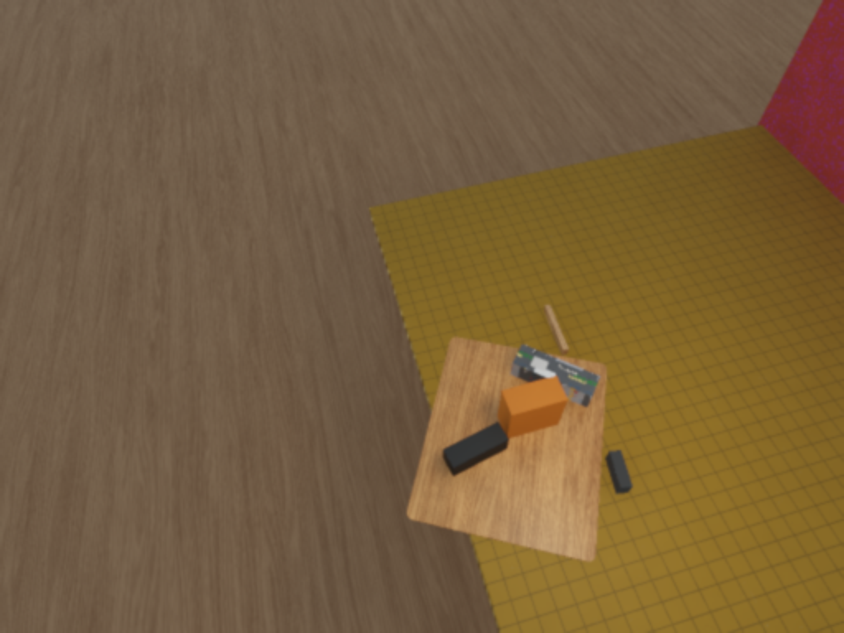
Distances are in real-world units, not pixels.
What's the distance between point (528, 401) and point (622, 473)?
about 20.6cm
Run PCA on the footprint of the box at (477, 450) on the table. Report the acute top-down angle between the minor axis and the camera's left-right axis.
about 66°
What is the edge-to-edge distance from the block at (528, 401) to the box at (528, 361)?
about 2.2cm
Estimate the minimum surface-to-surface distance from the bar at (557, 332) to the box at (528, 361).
about 4.3cm
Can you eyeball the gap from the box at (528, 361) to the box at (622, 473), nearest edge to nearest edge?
about 10.3cm
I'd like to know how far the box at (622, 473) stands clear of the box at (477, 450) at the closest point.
about 18.0cm
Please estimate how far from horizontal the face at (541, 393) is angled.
about 0°
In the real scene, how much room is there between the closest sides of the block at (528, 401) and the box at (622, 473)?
about 10.2cm
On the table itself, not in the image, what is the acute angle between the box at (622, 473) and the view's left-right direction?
about 84°
